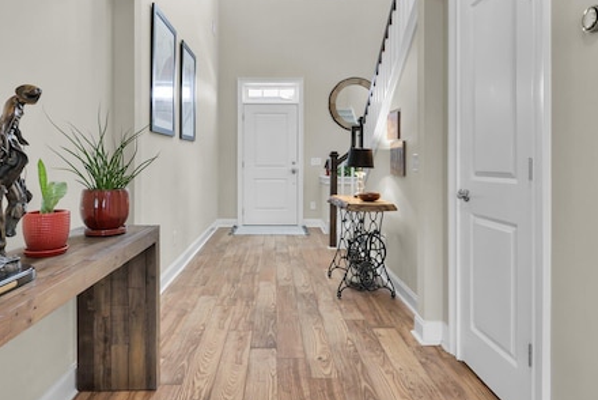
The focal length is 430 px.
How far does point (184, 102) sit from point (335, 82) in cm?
321

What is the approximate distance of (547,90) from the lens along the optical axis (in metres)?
1.61

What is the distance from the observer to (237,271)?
4140mm

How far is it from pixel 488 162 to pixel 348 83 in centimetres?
493

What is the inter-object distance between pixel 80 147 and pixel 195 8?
135 inches

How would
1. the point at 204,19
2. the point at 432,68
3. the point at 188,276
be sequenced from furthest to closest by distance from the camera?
the point at 204,19
the point at 188,276
the point at 432,68

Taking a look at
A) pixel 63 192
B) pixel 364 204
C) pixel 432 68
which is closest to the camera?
pixel 63 192

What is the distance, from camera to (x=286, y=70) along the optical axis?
21.9ft

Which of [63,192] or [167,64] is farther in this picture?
[167,64]

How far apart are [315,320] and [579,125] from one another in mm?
1980

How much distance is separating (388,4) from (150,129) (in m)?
5.22

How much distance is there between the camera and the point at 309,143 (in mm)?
6734

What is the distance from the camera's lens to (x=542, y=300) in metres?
1.69

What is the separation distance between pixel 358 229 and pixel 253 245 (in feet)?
6.35

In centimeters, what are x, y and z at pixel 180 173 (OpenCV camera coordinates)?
(-114, -26, 409)

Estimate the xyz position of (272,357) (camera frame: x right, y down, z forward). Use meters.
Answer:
(-0.15, 0.83, 2.40)

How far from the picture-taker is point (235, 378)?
216 cm

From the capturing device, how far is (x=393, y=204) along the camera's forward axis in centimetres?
338

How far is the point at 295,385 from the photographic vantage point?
2113mm

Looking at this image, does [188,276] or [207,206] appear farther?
[207,206]

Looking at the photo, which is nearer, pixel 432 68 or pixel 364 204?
pixel 432 68

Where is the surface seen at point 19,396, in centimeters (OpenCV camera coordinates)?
(-102, 71, 160)

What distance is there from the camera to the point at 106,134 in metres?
2.29
